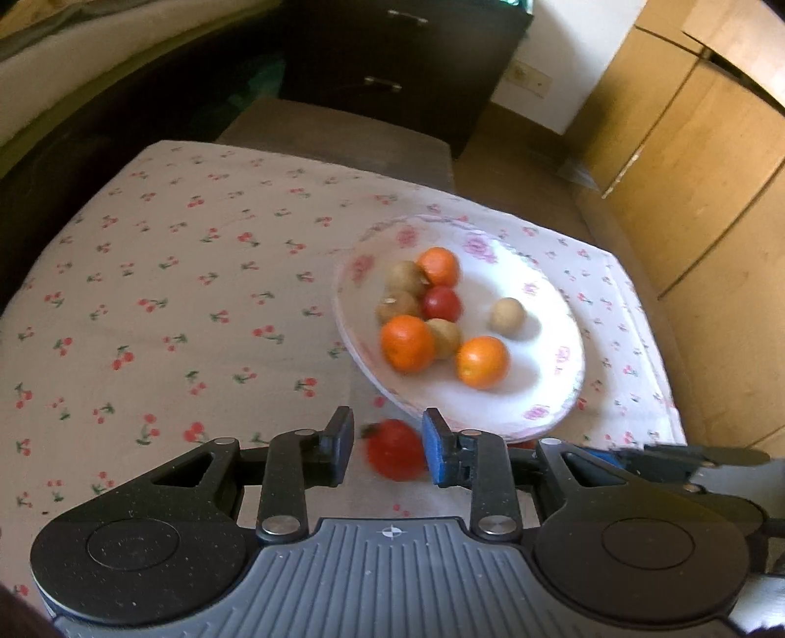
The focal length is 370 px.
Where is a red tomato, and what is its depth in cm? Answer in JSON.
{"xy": [440, 302], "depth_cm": 24.0}
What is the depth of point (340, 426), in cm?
12.2
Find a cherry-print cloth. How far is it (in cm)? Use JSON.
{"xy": [172, 320], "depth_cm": 20.1}
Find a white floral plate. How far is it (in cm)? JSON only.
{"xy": [540, 388], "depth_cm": 24.2}
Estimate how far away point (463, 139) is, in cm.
90.9
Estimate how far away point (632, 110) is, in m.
0.803
